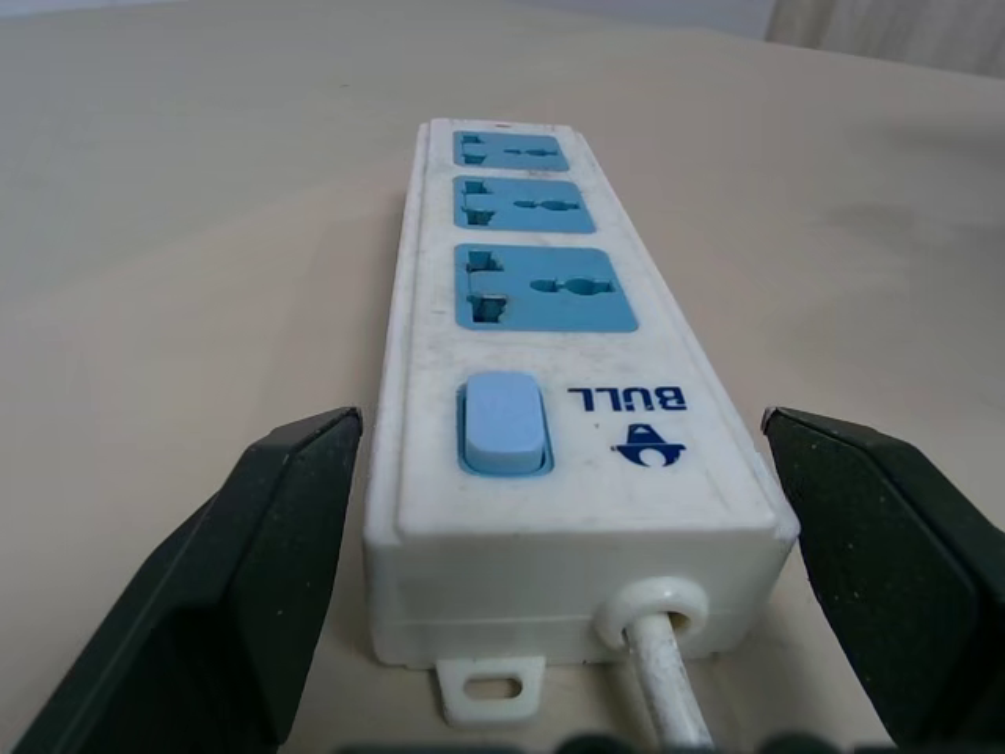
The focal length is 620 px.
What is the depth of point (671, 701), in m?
0.077
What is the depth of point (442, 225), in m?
0.141
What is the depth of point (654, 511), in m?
0.077
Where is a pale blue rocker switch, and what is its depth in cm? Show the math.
Position in the image: (506, 426)
Endpoints: (460, 425), (546, 423)
Span in the image = sqrt((546 - 460)^2 + (425 - 423)^2) = 86 px
True span: about 1.2 cm
Distance from the camera = focal length * true span / span in the image = 620 * 1.2 / 86 = 8.7 cm
